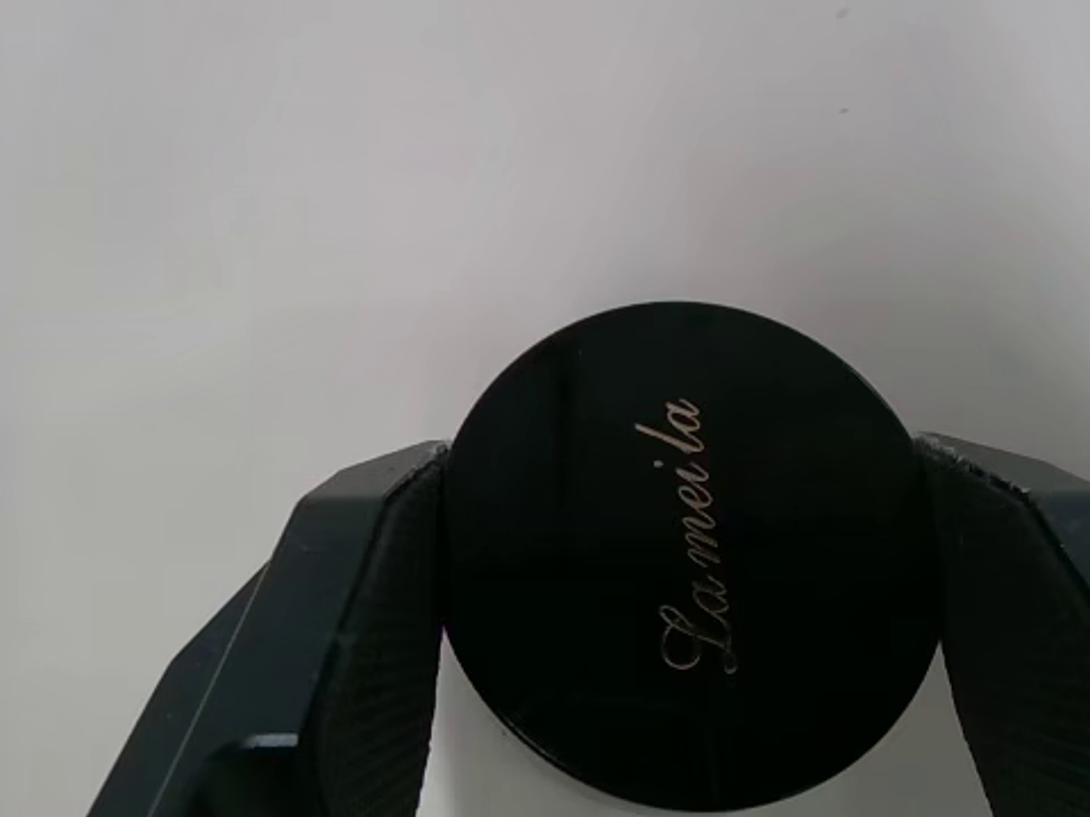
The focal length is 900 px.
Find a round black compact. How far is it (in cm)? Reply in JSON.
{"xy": [693, 602], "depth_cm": 8.1}
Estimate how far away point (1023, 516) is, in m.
0.069
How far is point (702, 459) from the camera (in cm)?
8.5
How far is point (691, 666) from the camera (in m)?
0.079
